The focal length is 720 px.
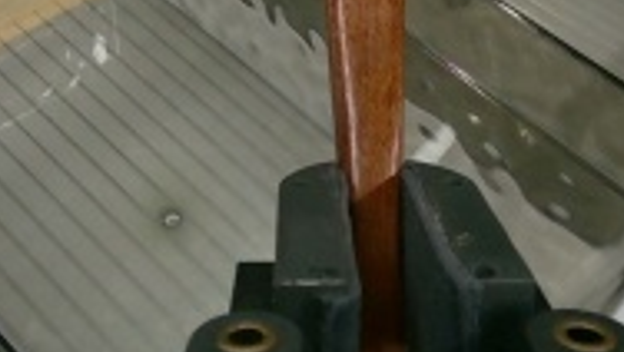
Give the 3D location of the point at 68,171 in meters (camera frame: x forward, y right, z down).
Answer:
(0.275, -0.093, -0.002)

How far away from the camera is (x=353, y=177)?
0.320 ft

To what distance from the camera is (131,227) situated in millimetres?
265

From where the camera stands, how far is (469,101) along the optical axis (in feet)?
0.758

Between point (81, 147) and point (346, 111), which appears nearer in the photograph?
point (346, 111)

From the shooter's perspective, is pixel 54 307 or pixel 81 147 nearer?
pixel 54 307

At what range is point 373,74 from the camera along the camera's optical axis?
0.093 meters

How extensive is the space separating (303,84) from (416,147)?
58 mm

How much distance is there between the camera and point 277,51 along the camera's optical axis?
29.4cm

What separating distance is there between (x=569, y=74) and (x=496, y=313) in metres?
0.190

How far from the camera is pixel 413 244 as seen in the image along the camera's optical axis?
0.297ft

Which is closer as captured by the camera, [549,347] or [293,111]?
[549,347]

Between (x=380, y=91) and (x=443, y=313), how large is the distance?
0.030m

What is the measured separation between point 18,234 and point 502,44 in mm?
185

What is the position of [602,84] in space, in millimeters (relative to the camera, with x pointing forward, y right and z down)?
(238, 96, -30)

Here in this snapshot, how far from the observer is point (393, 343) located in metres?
0.091

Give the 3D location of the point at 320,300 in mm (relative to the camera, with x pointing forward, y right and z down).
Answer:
(74, 1, 13)

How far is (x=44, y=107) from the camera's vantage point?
0.289 m

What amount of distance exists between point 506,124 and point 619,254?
5.2 cm

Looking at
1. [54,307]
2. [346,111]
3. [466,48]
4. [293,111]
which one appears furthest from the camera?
[293,111]

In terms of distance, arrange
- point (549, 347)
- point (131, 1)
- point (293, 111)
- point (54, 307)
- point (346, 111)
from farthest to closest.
1. point (131, 1)
2. point (293, 111)
3. point (54, 307)
4. point (346, 111)
5. point (549, 347)

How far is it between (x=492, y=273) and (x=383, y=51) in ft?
0.108

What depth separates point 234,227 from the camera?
0.271 metres
